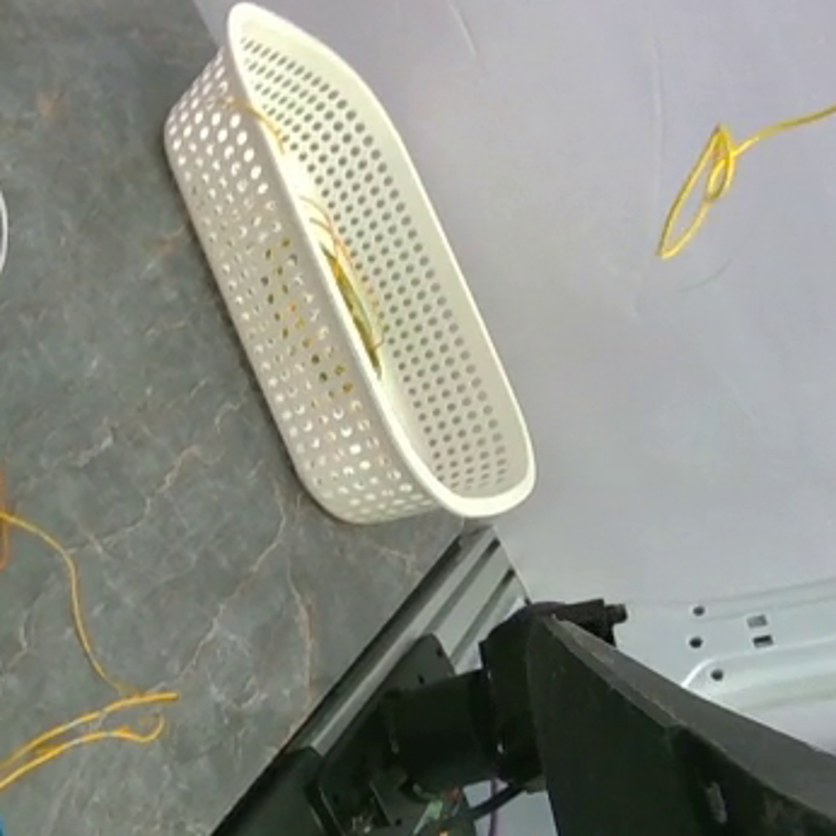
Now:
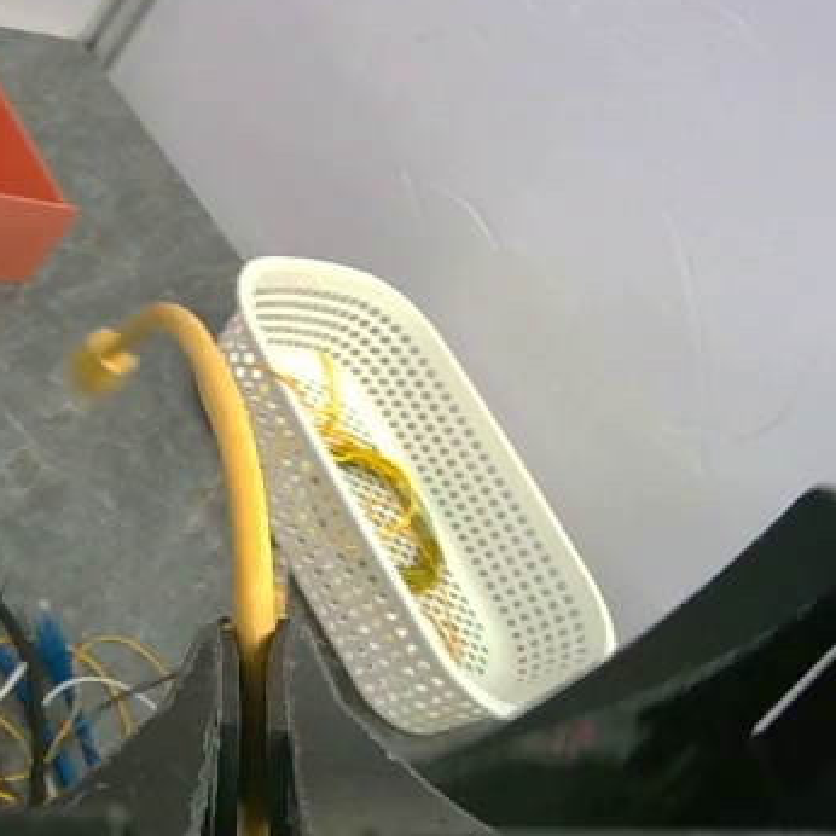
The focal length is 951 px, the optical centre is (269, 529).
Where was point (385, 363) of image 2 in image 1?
[342, 164]
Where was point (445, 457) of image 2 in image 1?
[390, 270]
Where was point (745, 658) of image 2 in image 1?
moved
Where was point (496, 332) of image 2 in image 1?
[459, 148]
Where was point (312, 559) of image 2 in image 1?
[267, 328]
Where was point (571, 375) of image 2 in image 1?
[527, 203]
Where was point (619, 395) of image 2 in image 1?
[571, 229]
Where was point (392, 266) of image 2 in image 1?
[363, 63]
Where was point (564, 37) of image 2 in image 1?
out of view
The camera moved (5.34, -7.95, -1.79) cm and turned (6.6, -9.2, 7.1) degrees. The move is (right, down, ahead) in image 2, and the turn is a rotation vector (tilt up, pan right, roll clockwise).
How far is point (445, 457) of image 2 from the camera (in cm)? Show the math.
Same point in image 1: (390, 270)
Lens distortion: small
With the camera's turn undone = (390, 270) rotated by (-6.6, 9.2, -7.1) degrees = (517, 356)
Shift in y = 356 - 457 = -101 px
Pixels from centre = 356 - 529 = -173 px
Depth = (focal length * move down - pixels from centre * move ahead) / shift = (951 * (-7.95) - (-173) * (-1.79)) / (-101) = (-7560.45 - 309.67) / (-101) = -7870.12 / (-101) = 77.9 cm
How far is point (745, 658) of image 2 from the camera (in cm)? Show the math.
Same point in image 1: it moved, so can't triangulate
Estimated depth: about 17.5 cm
